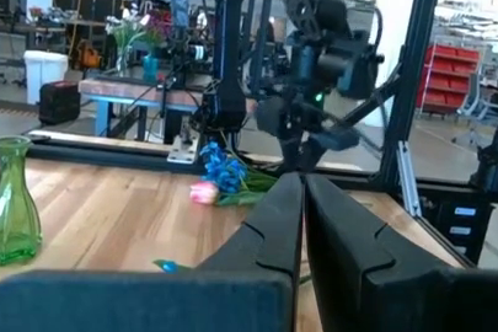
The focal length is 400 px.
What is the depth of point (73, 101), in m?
3.758
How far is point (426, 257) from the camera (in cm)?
6.4
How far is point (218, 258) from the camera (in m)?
0.062
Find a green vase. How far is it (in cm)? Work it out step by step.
Pixel: (9, 231)
Opposite edges: (8, 137), (8, 263)
Span in pixels = 263 - 137 = 126 px
Real span ≈ 13.8 cm
Distance from the camera = focal length × real span / span in pixels = 400 × 13.8 / 126 = 43.8 cm
